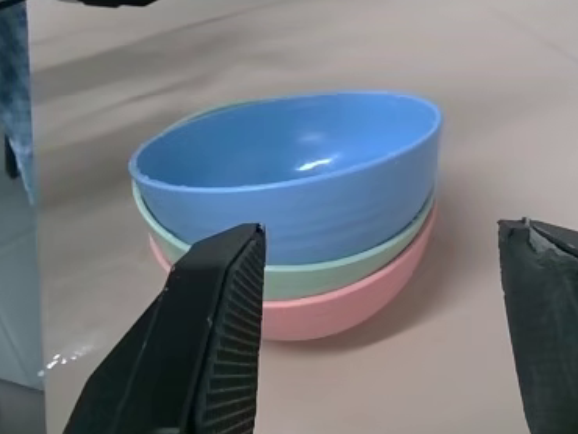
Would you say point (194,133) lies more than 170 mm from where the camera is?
Yes.

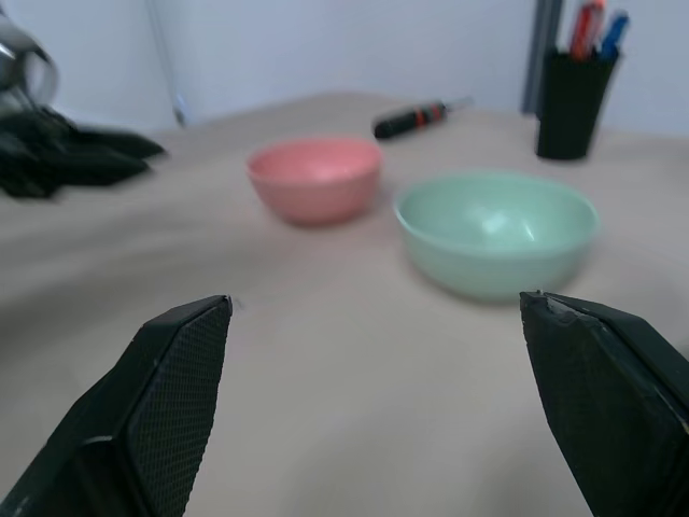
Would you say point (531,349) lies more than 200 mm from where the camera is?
No.

